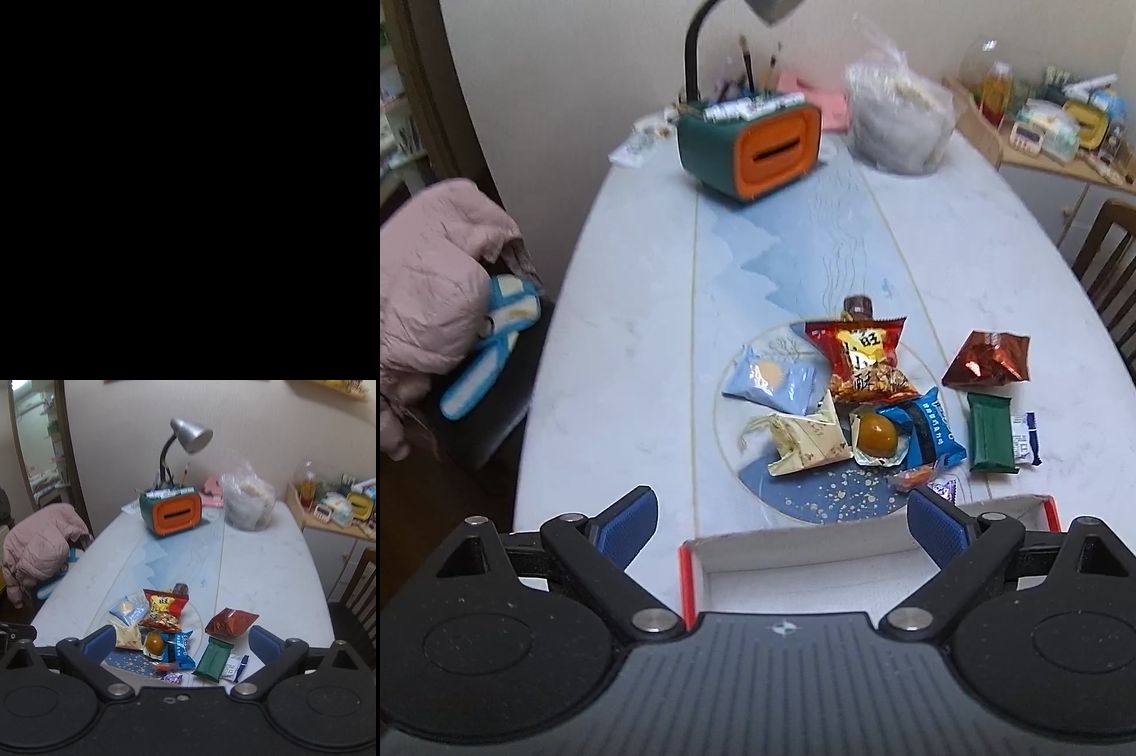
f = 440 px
distance from the green bar near (991, 430) to the red chip bag near (863, 361)? No need to be exact.
15 cm
distance from the red-rimmed white box near (799, 543) to the pale blue table near (625, 326)? No need to be exact.
34 cm
distance from the wrapped brown egg near (875, 432) to the cluttered side shelf near (1071, 134)? No need to be exact.
94 cm
